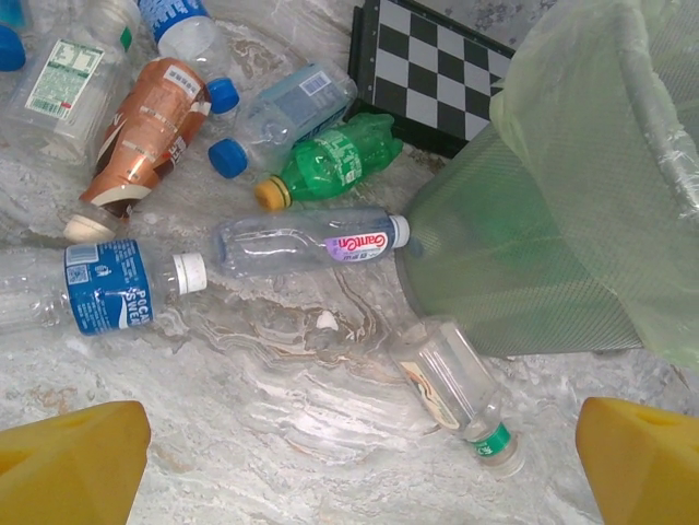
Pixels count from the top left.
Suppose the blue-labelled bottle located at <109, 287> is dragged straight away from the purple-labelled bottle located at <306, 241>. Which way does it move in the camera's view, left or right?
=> Left
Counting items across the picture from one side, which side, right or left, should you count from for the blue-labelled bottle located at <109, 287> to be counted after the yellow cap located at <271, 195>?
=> Right
